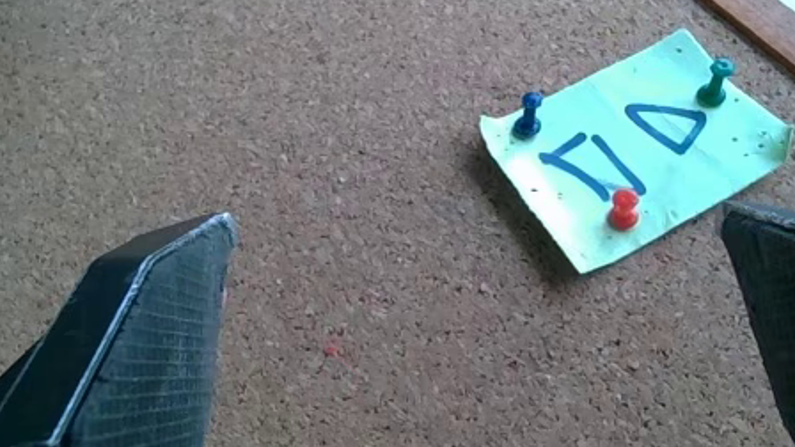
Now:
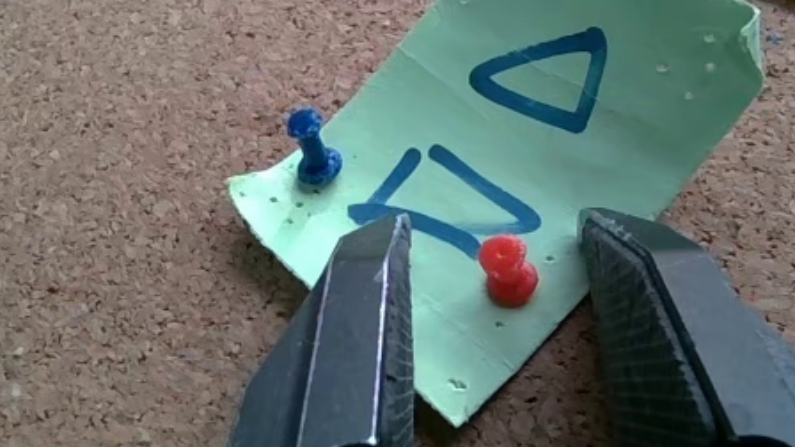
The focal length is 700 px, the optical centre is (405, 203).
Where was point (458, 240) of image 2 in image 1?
[597, 188]
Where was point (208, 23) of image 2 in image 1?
[469, 19]
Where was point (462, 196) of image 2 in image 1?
[605, 165]
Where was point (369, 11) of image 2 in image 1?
[572, 40]
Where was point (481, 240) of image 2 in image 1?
[611, 192]
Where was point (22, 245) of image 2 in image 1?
[345, 123]
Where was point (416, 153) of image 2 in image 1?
[583, 135]
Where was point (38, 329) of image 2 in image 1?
[352, 171]
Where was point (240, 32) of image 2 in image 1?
[489, 31]
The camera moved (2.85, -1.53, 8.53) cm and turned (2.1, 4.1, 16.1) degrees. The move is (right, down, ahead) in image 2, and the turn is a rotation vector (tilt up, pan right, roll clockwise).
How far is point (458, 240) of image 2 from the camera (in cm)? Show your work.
Match in image 1: (597, 188)
Lens distortion: small
With the camera's turn undone = (597, 188) rotated by (-2.1, -4.1, -16.1) degrees = (537, 169)
Parallax in x = 537 - 458 = 79 px
Pixels from centre = 537 - 405 = 132 px
Depth = (focal length * move right - pixels from centre * move ahead) / parallax = (700 * 2.85 - 132 * 8.53) / 79 = (1995 - 1125.96) / 79 = 869.04 / 79 = 11.0 cm
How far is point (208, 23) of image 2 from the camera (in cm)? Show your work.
Match in image 1: (469, 19)
Lens distortion: small
With the camera's turn undone = (469, 19) rotated by (-2.1, -4.1, -16.1) degrees = (370, 43)
Parallax in x = 370 - 208 = 162 px
Pixels from centre = 370 - 405 = -35 px
Depth = (focal length * move right - pixels from centre * move ahead) / parallax = (700 * 2.85 - (-35) * 8.53) / 162 = (1995 - (-298.55)) / 162 = 2293.55 / 162 = 14.2 cm
